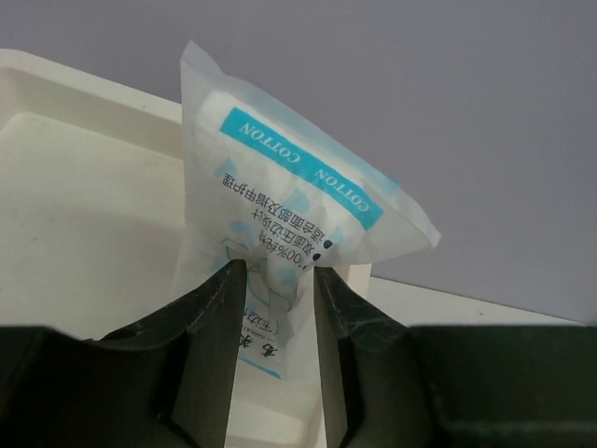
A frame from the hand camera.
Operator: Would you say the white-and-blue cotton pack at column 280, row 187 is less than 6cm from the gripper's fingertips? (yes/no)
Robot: Yes
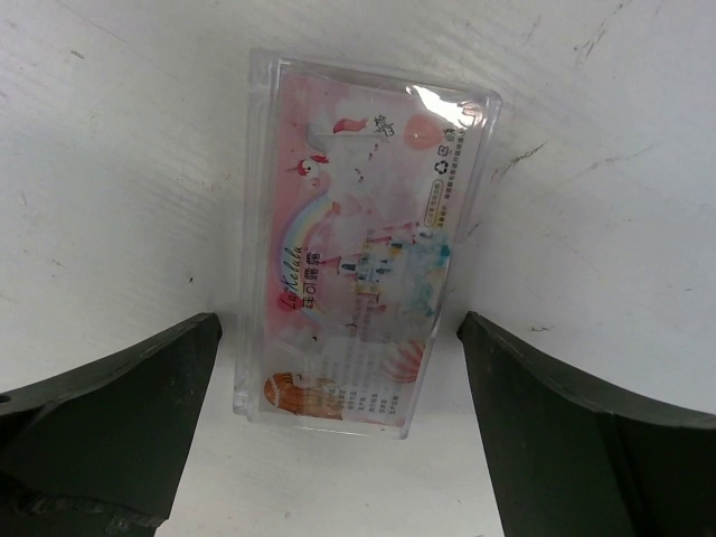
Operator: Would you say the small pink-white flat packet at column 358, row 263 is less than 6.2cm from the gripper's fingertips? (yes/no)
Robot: Yes
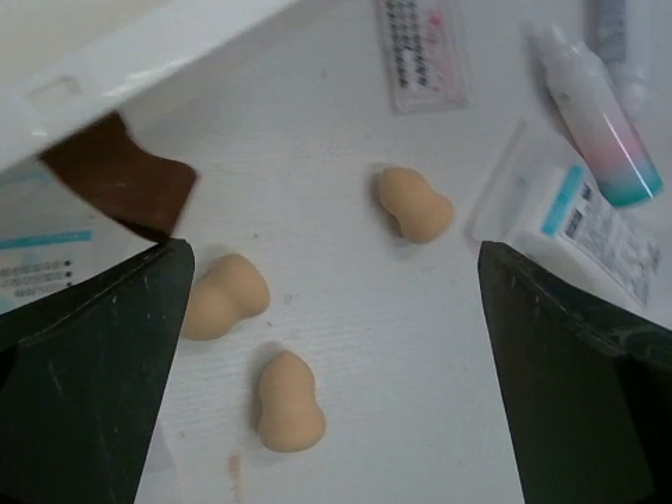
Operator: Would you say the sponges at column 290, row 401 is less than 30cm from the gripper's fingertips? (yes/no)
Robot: Yes
